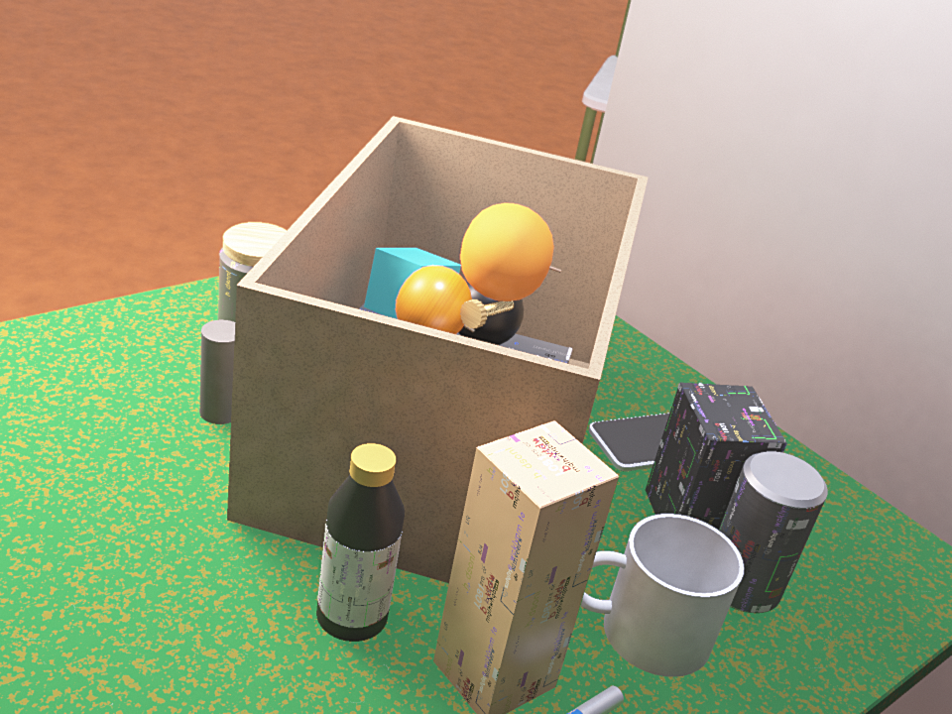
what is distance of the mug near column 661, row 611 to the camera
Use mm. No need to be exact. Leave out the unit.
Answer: 760
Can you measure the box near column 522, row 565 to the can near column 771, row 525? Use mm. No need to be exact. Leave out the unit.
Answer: 253
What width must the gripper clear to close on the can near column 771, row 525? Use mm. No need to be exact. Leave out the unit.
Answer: 63
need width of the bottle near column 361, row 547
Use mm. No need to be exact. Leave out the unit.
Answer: 52
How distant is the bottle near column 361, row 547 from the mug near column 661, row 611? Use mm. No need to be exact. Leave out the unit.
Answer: 222
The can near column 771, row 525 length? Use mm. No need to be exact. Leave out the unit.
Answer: 133
